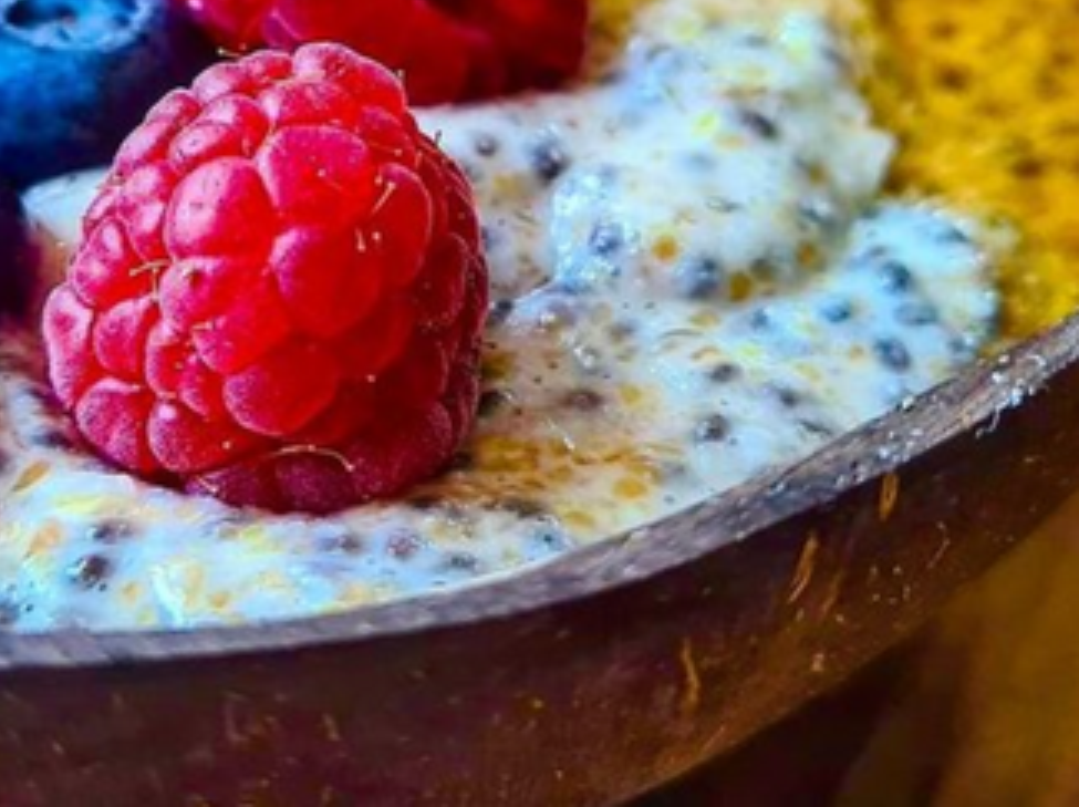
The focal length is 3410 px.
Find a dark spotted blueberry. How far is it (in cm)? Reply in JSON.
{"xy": [48, 61], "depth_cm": 16.9}
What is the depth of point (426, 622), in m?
0.131
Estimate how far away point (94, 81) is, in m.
0.169
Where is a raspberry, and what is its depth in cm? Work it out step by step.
Location: (277, 290)
Endpoints: (217, 496), (343, 48)
Span in the image = sqrt((343 - 217)^2 + (496 - 48)^2) = 465 px
Actual span ≈ 2.0 cm
Depth = focal length * actual span / span in the image = 3410 * 2.0 / 465 = 14.7 cm
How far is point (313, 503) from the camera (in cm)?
15.1
